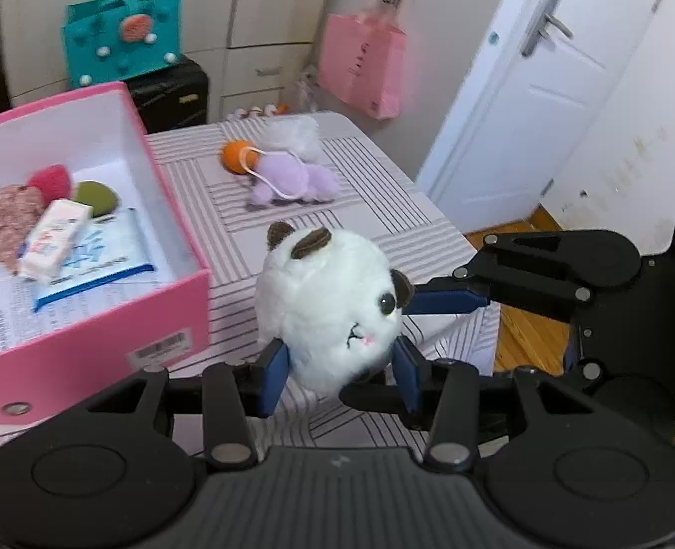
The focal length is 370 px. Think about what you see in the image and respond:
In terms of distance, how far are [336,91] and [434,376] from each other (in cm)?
114.0

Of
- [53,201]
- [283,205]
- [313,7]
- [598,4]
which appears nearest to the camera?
[53,201]

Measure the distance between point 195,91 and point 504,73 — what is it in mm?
829

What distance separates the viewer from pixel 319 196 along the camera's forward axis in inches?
16.77

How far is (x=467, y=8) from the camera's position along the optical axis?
700 millimetres

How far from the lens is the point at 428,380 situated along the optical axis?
4.33 inches

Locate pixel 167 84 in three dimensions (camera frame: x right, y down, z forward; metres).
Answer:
(-0.431, -0.475, 0.783)

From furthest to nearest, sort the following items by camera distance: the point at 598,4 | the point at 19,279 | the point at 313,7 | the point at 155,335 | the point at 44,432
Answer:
the point at 313,7 > the point at 598,4 > the point at 19,279 > the point at 155,335 > the point at 44,432

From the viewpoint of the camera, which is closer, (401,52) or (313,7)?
(401,52)

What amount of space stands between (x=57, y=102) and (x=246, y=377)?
384 mm

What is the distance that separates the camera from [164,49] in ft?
2.408

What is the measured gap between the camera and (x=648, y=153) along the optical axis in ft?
3.636

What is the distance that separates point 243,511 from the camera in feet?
0.150

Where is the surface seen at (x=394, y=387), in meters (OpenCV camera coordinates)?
(0.024, 0.049, 0.155)

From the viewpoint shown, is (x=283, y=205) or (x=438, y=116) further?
(x=438, y=116)

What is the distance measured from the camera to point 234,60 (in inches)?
41.89

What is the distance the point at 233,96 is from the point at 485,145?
876 mm

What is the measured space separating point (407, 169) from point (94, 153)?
88.8 centimetres

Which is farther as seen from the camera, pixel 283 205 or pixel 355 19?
pixel 355 19

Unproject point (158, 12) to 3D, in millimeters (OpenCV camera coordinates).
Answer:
(-423, -607, 639)

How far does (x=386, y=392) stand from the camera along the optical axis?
0.153 meters

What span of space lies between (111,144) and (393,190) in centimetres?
37.7

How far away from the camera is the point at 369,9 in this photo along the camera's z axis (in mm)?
907
